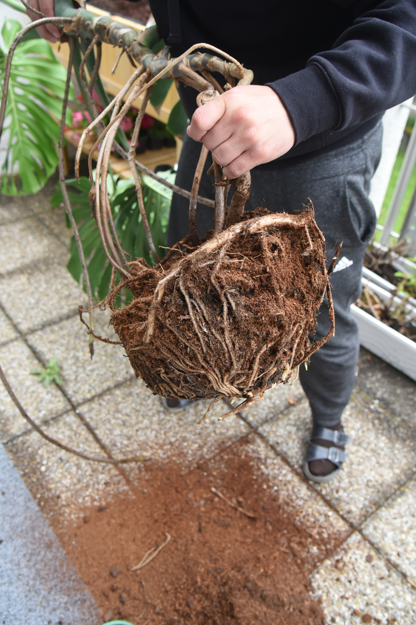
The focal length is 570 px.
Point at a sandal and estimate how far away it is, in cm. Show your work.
Location: (325, 452)
Opposite edges: (315, 481), (333, 430)
Size in the image = √((333 − 315)² + (481 − 430)²) = 54 px
Actual size ≈ 16.6 cm
Distance = focal length × actual size ÷ size in the image = 570 × 16.6 ÷ 54 = 175.2 cm
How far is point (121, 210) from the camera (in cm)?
180.4
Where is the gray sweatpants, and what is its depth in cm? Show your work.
Location: (335, 222)
Opposite edges: (288, 160), (338, 420)
Size in the image = √((338 − 288)² + (420 − 160)²) = 265 px
Actual size ≈ 62.6 cm
Distance = focal length × actual size ÷ size in the image = 570 × 62.6 ÷ 265 = 134.6 cm
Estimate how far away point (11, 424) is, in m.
1.88
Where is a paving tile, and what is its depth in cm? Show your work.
Location: (159, 426)
Opposite edges: (83, 412), (245, 433)
Size in the image = √((245 − 83)² + (433 − 412)²) = 163 px
Actual size ≈ 54.4 cm
Distance = focal length × actual size ÷ size in the image = 570 × 54.4 ÷ 163 = 190.2 cm
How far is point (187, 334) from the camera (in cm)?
97.0
